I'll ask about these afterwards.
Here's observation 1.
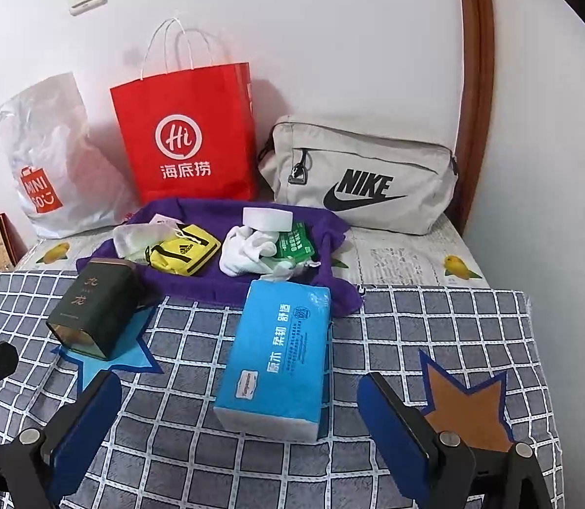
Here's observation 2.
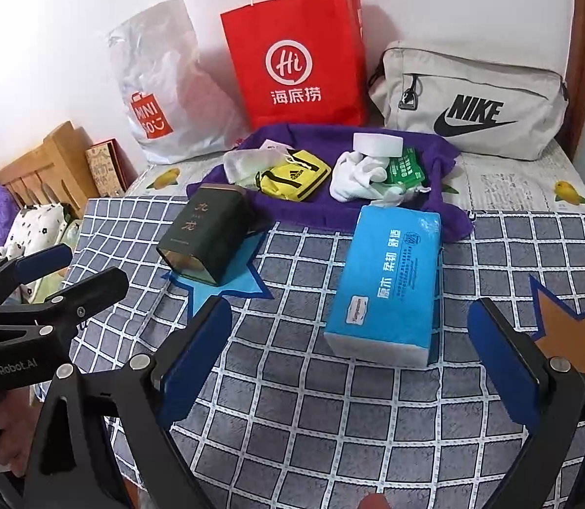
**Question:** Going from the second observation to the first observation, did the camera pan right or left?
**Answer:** Right

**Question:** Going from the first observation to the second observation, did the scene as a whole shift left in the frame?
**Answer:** No

